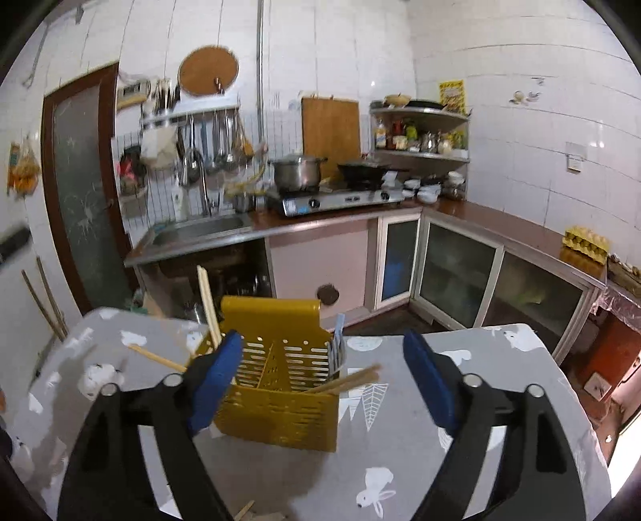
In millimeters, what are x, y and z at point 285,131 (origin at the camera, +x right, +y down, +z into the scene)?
(-230, -832, 1390)

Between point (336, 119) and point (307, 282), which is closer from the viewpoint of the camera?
point (307, 282)

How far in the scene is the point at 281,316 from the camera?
0.798 feet

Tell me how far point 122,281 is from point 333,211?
1449mm

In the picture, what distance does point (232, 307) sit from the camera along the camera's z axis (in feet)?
0.807

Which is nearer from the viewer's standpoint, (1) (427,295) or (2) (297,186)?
(2) (297,186)

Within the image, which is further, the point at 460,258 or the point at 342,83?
the point at 342,83

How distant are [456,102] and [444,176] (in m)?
0.621

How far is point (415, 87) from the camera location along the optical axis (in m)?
1.639

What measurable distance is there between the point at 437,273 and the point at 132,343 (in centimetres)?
149.5

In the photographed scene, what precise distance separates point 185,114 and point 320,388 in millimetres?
1446

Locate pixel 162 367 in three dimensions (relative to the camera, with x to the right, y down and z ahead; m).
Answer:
(-0.275, 0.180, 0.334)

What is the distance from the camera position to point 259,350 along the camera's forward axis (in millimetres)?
265

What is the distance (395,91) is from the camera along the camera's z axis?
159.2 cm

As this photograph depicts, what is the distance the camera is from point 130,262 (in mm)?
772

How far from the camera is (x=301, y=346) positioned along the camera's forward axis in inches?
10.13

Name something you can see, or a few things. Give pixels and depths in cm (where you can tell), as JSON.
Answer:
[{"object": "sink counter", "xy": [200, 227], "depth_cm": 109.3}, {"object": "fork", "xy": [337, 344], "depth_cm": 23.9}, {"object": "grey patterned table", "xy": [480, 360], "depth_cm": 32.8}, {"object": "loose chopstick", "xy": [156, 356]}, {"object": "yellow slotted utensil basket", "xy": [277, 384]}]

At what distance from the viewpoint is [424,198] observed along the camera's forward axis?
1.448 m
